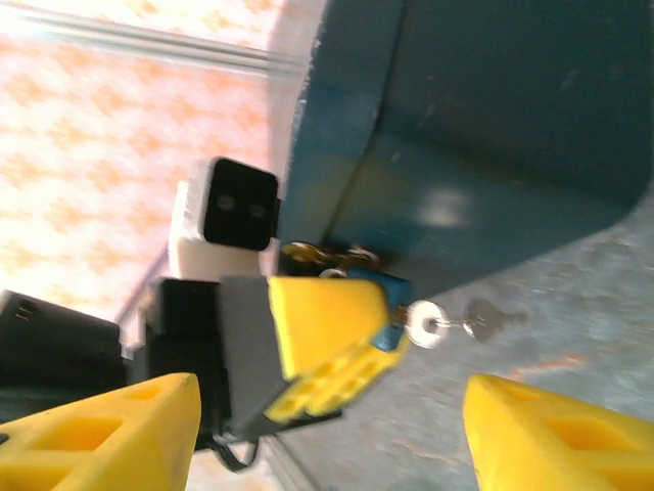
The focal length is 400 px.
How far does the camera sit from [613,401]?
155 mm

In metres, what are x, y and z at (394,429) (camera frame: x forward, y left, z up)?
(0.312, -0.050, -0.147)

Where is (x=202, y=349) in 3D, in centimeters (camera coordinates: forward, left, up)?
(16.5, 5.3, -4.4)

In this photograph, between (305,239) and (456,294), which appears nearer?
(305,239)

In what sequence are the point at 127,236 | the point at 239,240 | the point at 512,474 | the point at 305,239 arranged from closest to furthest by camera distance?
the point at 512,474 → the point at 305,239 → the point at 239,240 → the point at 127,236

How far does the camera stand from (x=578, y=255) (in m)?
0.168

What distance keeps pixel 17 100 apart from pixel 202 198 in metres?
0.708

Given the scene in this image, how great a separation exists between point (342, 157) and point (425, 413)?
0.774 ft

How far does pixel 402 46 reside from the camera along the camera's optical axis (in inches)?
3.09

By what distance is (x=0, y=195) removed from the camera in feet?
2.094

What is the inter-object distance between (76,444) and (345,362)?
0.081 m

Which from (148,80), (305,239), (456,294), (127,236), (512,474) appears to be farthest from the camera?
(148,80)

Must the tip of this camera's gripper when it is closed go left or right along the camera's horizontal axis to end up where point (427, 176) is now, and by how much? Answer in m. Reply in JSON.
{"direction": "right", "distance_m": 0.021}

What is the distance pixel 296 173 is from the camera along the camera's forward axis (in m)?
0.103

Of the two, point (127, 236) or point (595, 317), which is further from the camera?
point (127, 236)

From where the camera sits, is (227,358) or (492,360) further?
(492,360)

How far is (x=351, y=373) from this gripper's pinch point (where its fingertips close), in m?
0.054

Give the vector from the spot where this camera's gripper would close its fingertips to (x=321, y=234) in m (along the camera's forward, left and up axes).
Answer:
(0.042, 0.004, 0.038)

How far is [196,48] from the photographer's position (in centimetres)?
76.5

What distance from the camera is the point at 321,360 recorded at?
0.126 metres

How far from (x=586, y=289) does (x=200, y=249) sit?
0.173 m

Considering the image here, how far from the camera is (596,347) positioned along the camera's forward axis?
6.34 inches

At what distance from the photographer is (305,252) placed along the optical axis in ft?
0.489

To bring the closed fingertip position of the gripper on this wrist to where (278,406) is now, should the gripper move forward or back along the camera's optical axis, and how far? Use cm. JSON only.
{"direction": "forward", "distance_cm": 4.4}

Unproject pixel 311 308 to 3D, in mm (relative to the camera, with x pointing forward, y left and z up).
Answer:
(133, 7, -22)

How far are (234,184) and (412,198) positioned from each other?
0.119 metres

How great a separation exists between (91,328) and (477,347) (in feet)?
0.683
